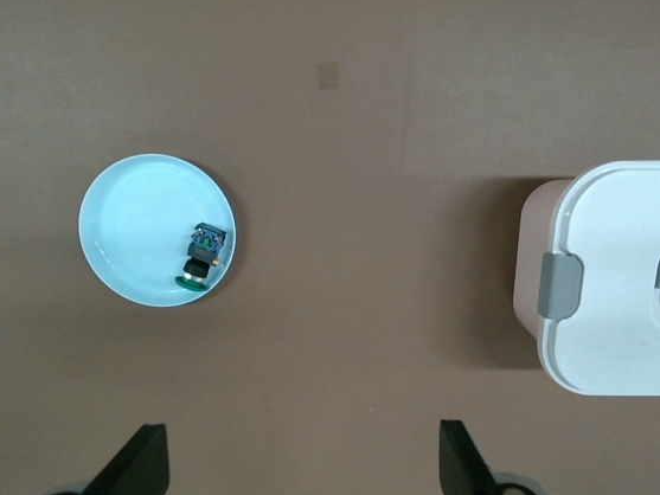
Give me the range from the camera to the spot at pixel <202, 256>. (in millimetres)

543

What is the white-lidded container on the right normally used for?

Storing things.

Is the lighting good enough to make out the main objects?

Yes, the light is even and the main objects are clear, with soft shadows beside them.

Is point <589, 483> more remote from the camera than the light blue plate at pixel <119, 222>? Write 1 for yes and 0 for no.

1

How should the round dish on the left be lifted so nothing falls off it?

Keep it level and lift slowly.

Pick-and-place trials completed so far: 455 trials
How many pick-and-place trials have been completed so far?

So far, 455 trials have been completed.

